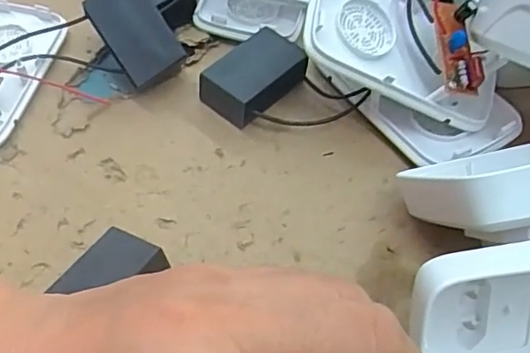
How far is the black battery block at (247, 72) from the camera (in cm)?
27.1
